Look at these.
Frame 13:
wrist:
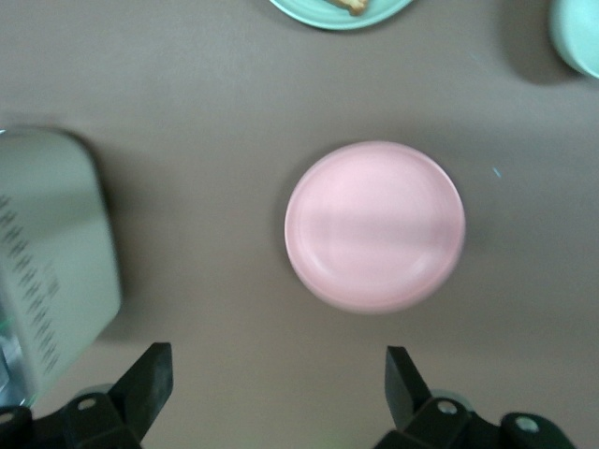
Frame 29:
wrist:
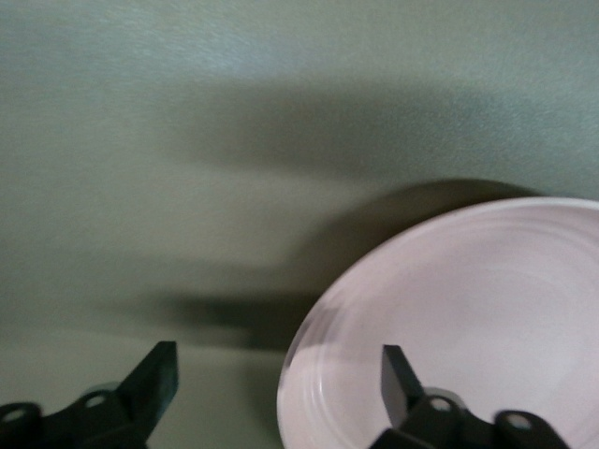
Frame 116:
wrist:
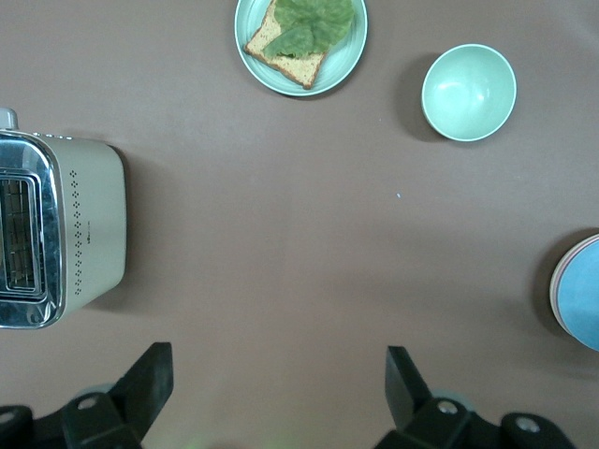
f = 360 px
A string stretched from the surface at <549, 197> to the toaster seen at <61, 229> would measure 72.5 centimetres.
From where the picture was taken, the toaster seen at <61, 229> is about 44.7 centimetres away.
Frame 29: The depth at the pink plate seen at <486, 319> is 18.0 centimetres.
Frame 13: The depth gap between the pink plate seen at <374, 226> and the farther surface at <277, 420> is 11.3 centimetres.
